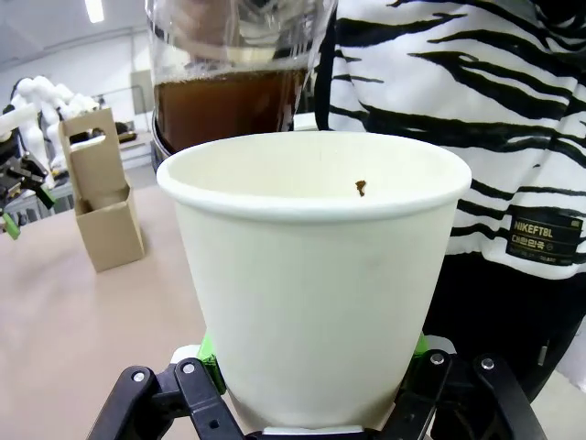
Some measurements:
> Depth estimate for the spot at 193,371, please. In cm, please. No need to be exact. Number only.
9
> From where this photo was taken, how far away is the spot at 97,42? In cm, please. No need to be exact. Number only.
456
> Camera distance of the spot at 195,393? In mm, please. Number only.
84
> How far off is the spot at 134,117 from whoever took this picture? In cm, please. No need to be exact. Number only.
539
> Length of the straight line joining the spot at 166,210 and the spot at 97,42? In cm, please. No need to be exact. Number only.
603
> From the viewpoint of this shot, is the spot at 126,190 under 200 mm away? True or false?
false
